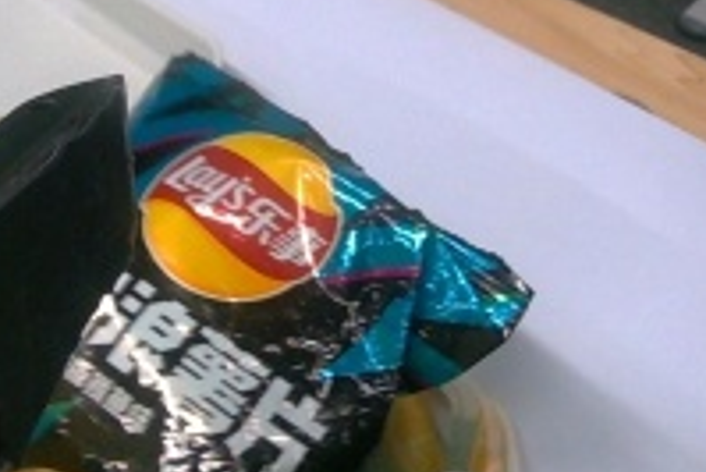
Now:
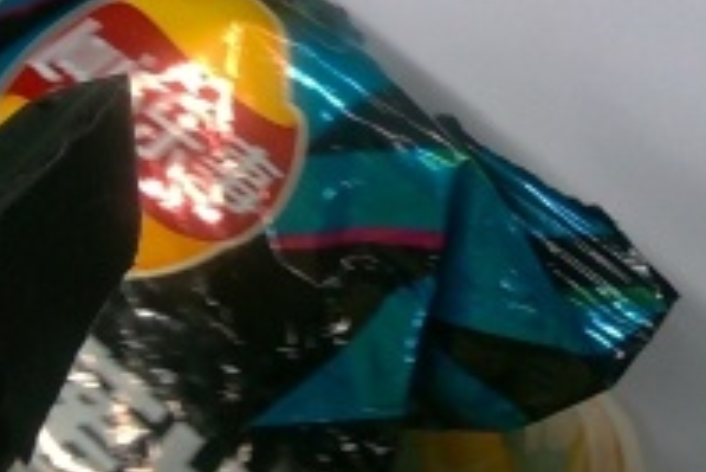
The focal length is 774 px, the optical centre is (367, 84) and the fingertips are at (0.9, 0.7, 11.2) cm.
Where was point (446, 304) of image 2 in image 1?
[420, 308]
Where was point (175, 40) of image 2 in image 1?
[261, 168]
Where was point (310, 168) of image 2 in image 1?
[343, 238]
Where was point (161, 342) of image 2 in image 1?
[259, 336]
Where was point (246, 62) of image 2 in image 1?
[304, 181]
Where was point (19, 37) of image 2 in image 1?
[152, 165]
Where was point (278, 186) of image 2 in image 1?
[324, 249]
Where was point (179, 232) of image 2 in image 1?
[265, 275]
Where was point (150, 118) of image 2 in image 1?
[250, 212]
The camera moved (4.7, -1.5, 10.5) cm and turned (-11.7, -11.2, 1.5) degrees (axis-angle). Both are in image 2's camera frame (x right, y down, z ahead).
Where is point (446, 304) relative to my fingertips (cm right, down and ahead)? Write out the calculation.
In image 1: (420, 308)
Lens distortion: small
With the camera's turn undone = (420, 308) rotated by (11.7, 11.2, -1.5) degrees = (575, 145)
Shift in y = 145 - 304 = -159 px
Pixels from centre = 145 - 84 = 61 px
Depth = (focal length * move down - pixels from centre * move ahead) / shift = (774 * (-1.5) - 61 * 10.5) / (-159) = (-1161 - 640.5) / (-159) = -1801.5 / (-159) = 11.3 cm
Right of the camera = (x - centre x) * depth / focal length = (446 - 367) * 11.3 / 774 = 1.2 cm
Down from the camera = (y - centre y) * depth / focal length = (304 - 84) * 11.3 / 774 = 3.2 cm
From the fingertips = (right, down, depth) - fingertips = (1.2, 3.2, 11.3) - (0.9, 0.7, 11.2) = (0.3, 2.5, 0.1) cm
Would the fingertips close on that exact spot? no
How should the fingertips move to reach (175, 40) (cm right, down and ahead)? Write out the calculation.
In image 1: (261, 168)
Lens distortion: small
With the camera's turn undone = (261, 168) rotated by (11.7, 11.2, -1.5) degrees = (414, 10)
Shift in x = 414 - 175 = 239 px
Pixels from centre = 414 - 367 = 47 px
Depth = (focal length * move right - pixels from centre * move ahead) / shift = (774 * 4.7 - 47 * 10.5) / 239 = (3637.8 - 493.5) / 239 = 3144.3 / 239 = 13.2 cm
Right of the camera = (x - centre x) * depth / focal length = (175 - 367) * 13.2 / 774 = -3.3 cm
Down from the camera = (y - centre y) * depth / focal length = (40 - 84) * 13.2 / 774 = -0.8 cm
From the fingertips = (right, down, depth) - fingertips = (-3.3, -0.8, 13.2) - (0.9, 0.7, 11.2) = (-4.2, -1.5, 2.0) cm
Would the fingertips close on that exact spot? no
